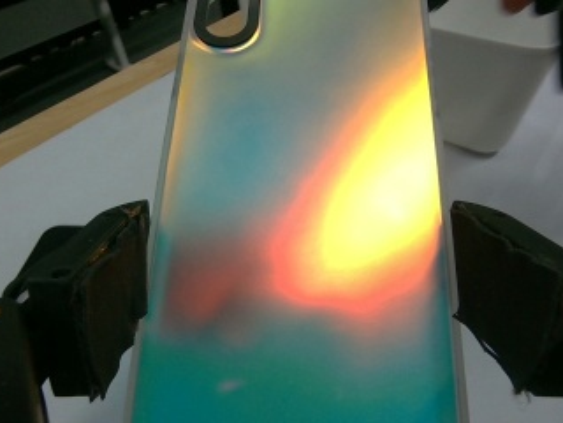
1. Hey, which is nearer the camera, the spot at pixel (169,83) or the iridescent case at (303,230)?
The iridescent case at (303,230) is nearer the lens.
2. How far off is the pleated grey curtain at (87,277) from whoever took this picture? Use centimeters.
I can't tell, because I don't see any pleated grey curtain.
